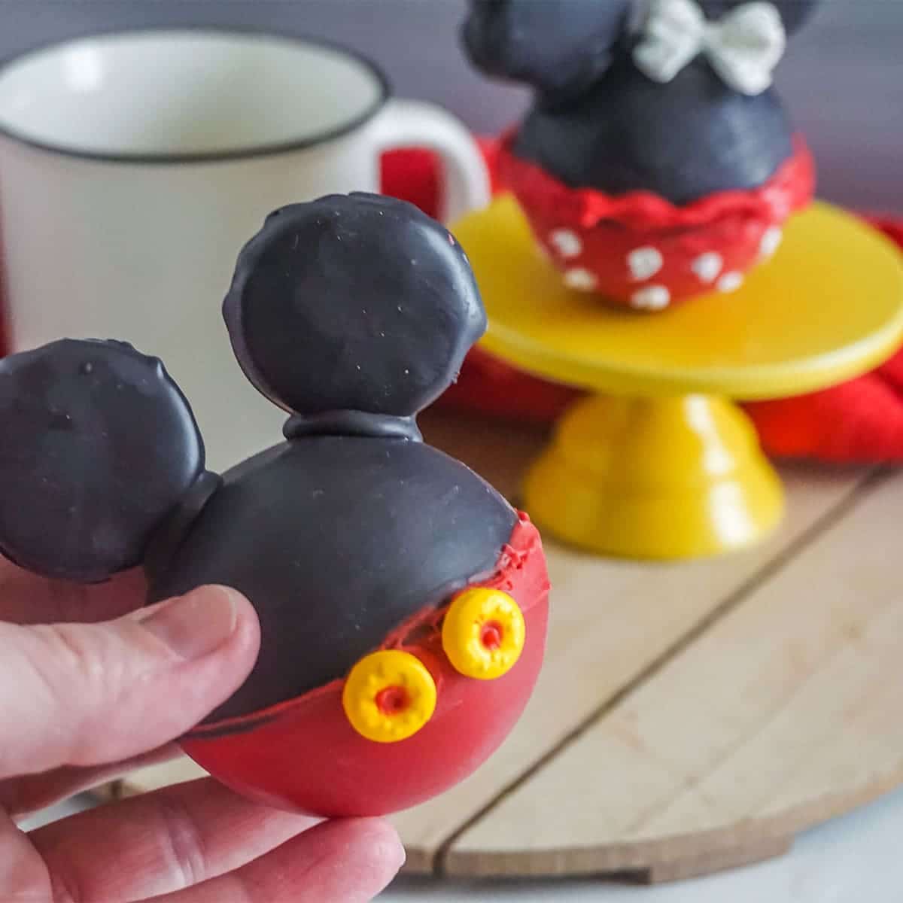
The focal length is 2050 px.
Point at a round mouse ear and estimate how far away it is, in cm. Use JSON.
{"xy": [353, 307], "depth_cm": 32.6}
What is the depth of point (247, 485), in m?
0.331
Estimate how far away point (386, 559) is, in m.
0.321
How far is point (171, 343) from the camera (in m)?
0.482
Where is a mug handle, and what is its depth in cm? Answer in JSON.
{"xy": [447, 147], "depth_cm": 54.0}
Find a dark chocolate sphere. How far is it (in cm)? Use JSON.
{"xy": [337, 550], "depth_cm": 32.0}
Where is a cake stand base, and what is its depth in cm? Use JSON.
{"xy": [655, 478], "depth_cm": 51.1}
